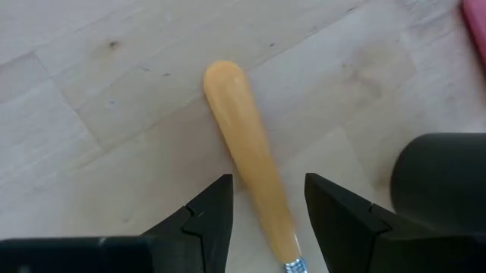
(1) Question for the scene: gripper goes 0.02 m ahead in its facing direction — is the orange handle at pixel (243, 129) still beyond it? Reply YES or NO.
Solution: NO.
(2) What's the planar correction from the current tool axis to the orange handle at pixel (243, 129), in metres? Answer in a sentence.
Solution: To line the gripper up with the orange handle at pixel (243, 129) in its own frame, it should move 0.011 m to the left and 0.022 m up.
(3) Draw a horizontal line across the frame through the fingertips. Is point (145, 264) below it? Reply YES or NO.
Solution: YES.
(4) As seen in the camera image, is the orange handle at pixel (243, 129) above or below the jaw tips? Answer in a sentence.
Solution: The orange handle at pixel (243, 129) appears above the jaw tips in the camera image.
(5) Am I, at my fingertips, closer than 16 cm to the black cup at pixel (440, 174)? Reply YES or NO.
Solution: YES.
